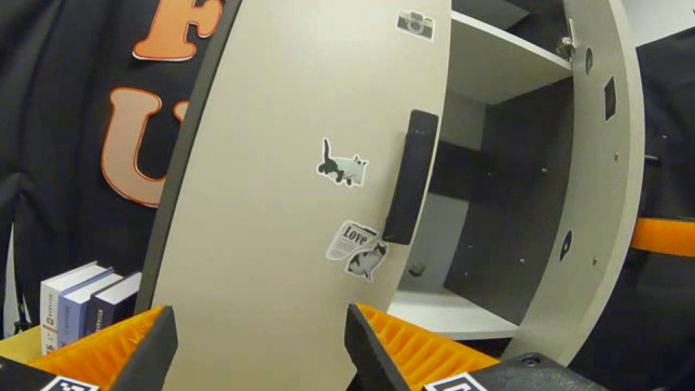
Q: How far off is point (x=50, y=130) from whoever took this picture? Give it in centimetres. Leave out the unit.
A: 64.0
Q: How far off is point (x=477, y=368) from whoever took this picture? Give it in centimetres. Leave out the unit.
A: 10.0
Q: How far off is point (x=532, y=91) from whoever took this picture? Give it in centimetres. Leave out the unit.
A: 56.9
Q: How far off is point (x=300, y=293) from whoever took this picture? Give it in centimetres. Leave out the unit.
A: 36.4
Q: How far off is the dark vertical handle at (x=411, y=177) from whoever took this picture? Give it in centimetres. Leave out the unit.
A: 34.0
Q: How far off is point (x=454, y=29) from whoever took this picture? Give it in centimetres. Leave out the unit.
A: 40.7
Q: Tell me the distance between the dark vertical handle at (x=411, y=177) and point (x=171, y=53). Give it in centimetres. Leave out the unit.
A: 74.1
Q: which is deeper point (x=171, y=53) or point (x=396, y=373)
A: point (x=171, y=53)
